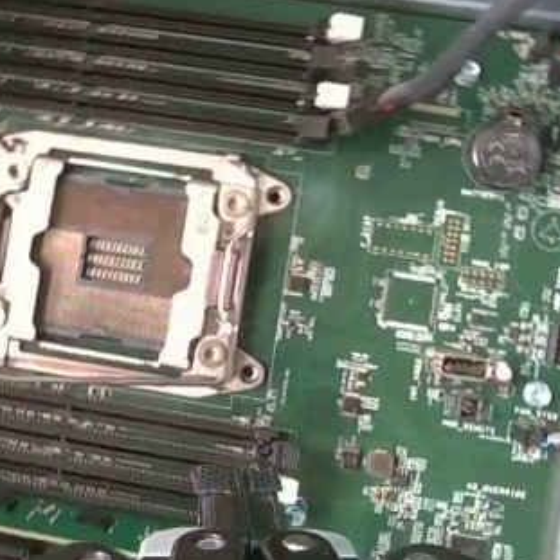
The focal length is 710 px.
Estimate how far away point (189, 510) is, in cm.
21.9
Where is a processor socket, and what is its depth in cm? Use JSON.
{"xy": [116, 243], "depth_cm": 22.4}
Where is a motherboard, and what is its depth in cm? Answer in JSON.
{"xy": [27, 242], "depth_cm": 22.3}
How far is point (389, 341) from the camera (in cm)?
21.9
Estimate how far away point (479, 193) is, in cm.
21.8
